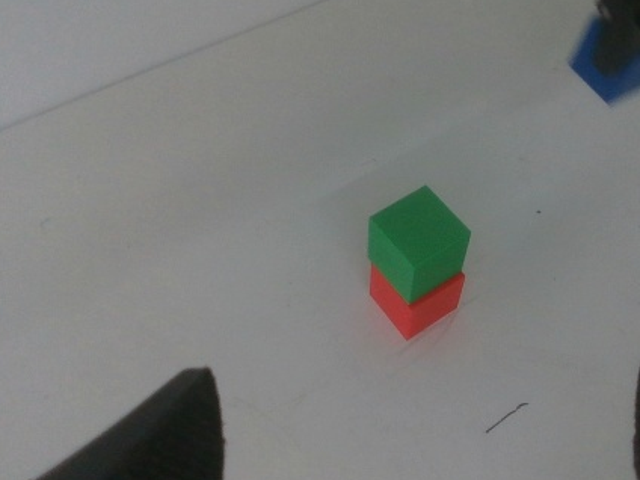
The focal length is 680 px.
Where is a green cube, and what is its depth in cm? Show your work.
Pixel: (418, 233)
Opposite edges: (392, 204), (444, 281)
Apparent span = √((444 − 392)² + (281 − 204)²) = 93 px
Physical span ≈ 6.6 cm
Depth = focal length × physical span / apparent span = 680 × 6.6 / 93 = 48.3 cm
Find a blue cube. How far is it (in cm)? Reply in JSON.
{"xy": [613, 86], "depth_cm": 47.6}
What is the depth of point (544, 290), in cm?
55.9
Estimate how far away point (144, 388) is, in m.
0.50
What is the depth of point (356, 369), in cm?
51.3
